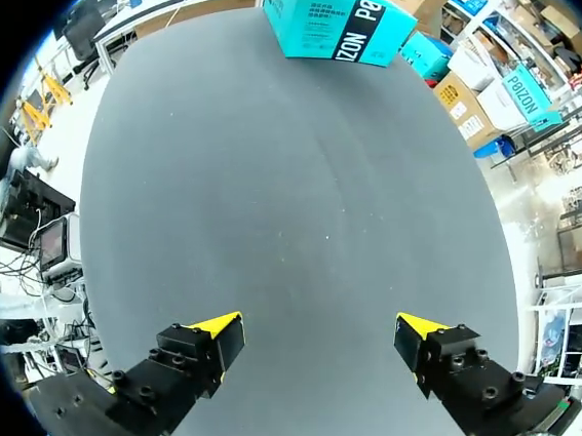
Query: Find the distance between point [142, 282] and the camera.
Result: 186 millimeters
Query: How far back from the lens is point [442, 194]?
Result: 272 millimeters
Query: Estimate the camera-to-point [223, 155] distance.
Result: 238 millimeters
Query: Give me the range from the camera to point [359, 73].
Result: 327 millimeters
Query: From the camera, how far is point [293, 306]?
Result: 201 millimeters
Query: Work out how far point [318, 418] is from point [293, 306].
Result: 144 millimeters
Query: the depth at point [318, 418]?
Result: 164 millimeters
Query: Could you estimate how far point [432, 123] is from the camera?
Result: 321 millimeters
